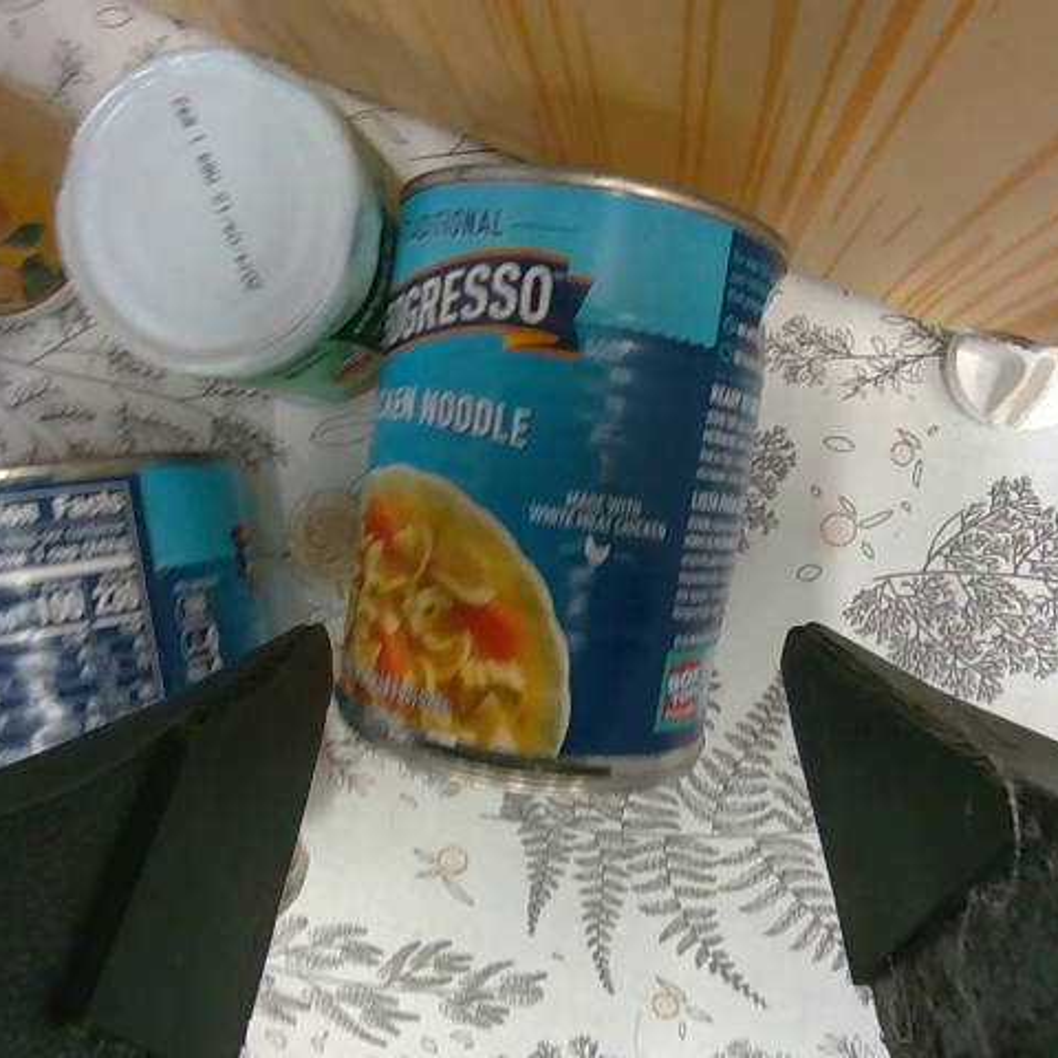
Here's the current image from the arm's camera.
Operator: To list the pull-tab lid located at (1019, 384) after the white cap located at (219, 221) when naming things across the image from one edge to the other, which edge, left or right, do you begin at?
Robot: Left
Operator: If a vertical line swept across the image from left to right, which would it hit last: the white cap located at (219, 221) or the pull-tab lid?
Robot: The pull-tab lid
Operator: A curtain is lowered over the photo from its top edge. Which of the pull-tab lid or the white cap located at (219, 221) gets covered first?
Robot: The white cap
Operator: After rotating the image 180 degrees, would the pull-tab lid be shown higher than the white cap located at (219, 221)?
Robot: Yes
